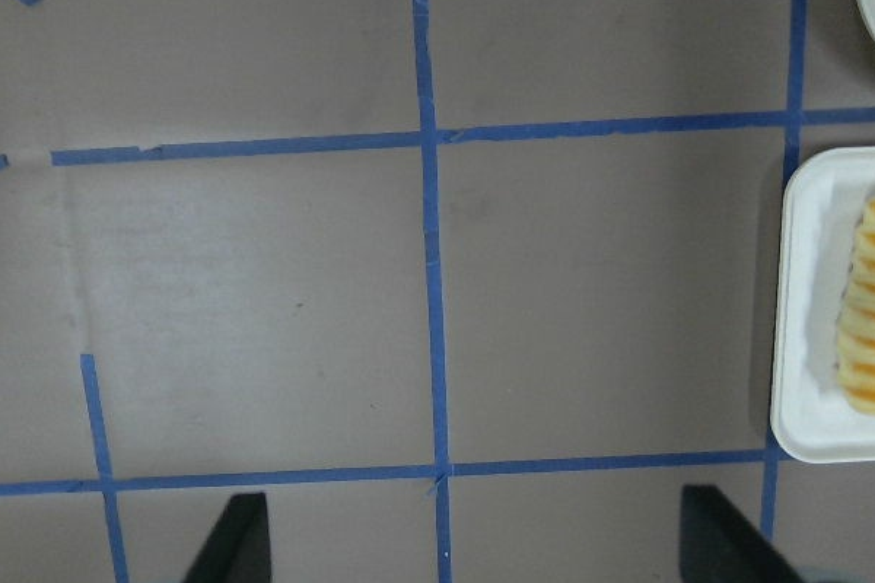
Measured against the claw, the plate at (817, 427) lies right.
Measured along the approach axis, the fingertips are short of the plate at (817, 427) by 31.2 cm.
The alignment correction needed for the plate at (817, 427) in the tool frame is 26.9 cm right and 9.6 cm down.
